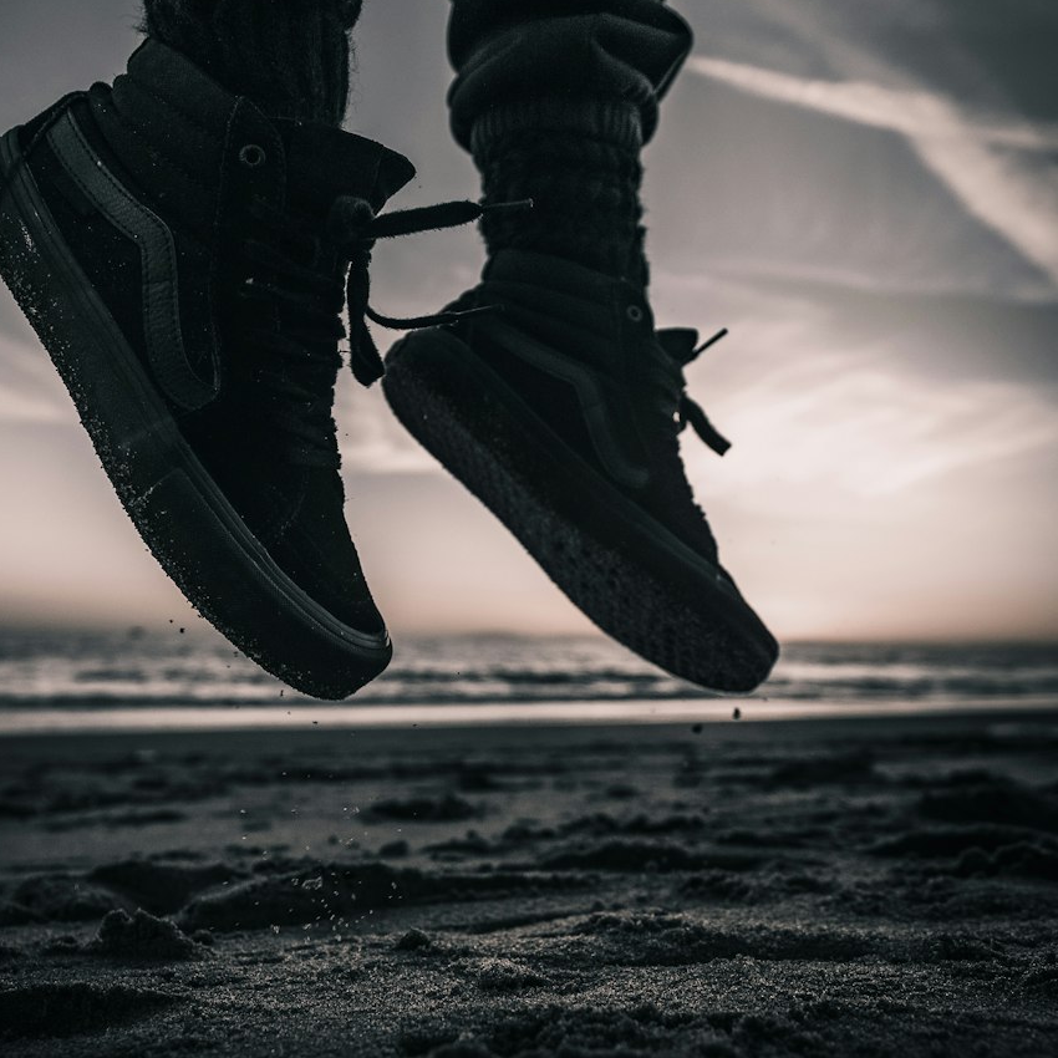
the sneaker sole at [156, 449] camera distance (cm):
54.5
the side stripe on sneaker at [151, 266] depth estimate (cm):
56.9
